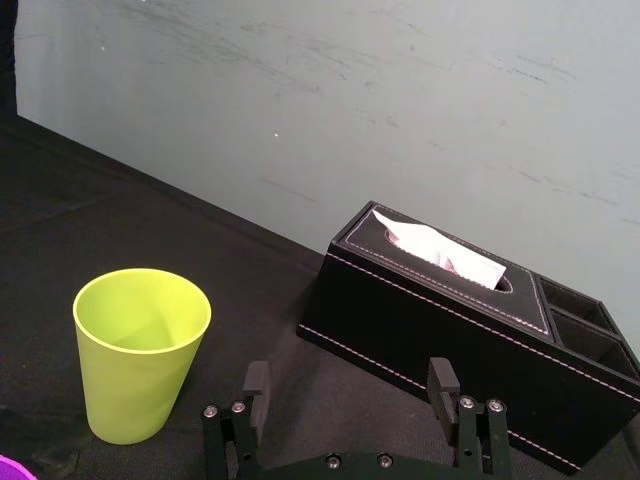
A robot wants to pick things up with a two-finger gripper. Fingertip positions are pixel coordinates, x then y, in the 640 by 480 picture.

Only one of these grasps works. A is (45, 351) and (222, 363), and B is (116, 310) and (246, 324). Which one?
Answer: A

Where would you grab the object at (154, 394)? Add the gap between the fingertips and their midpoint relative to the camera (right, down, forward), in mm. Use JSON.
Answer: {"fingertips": [[47, 345], [222, 348]], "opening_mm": 85, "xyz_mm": [-96, 53, 207]}

